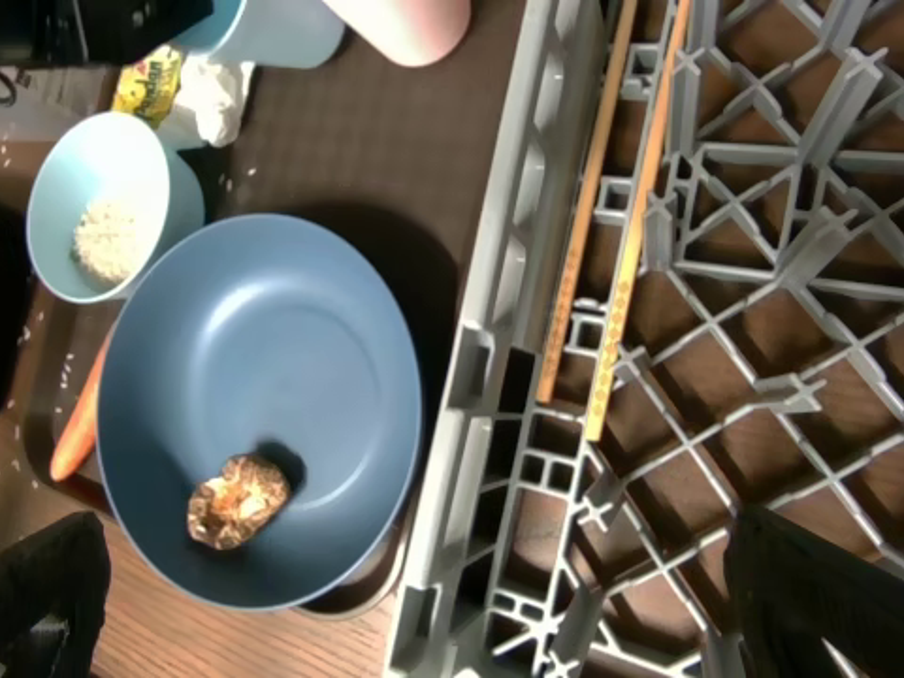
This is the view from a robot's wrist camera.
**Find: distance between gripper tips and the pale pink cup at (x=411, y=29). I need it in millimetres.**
approximately 284 millimetres

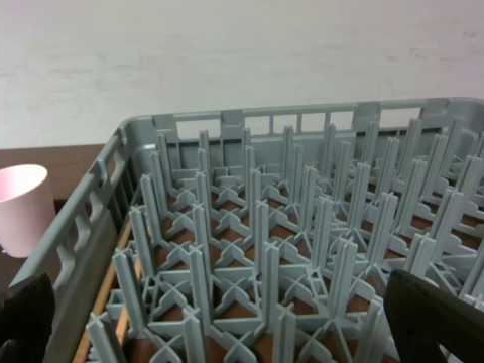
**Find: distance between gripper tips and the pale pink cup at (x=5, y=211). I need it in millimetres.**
approximately 302 millimetres

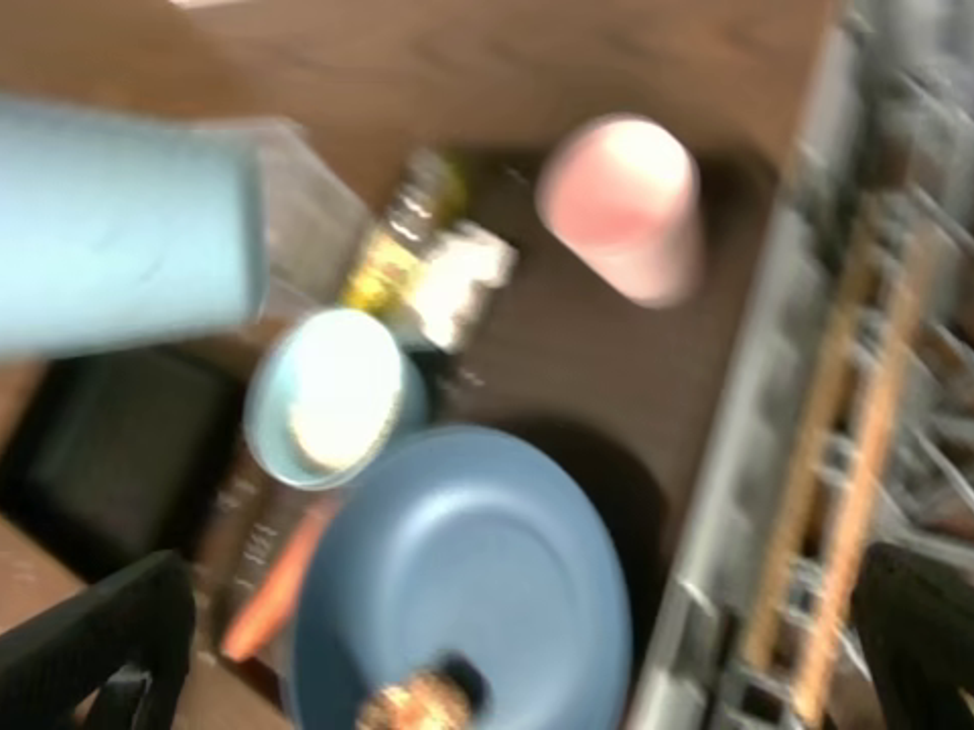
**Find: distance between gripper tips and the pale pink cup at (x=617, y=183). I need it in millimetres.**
approximately 305 millimetres

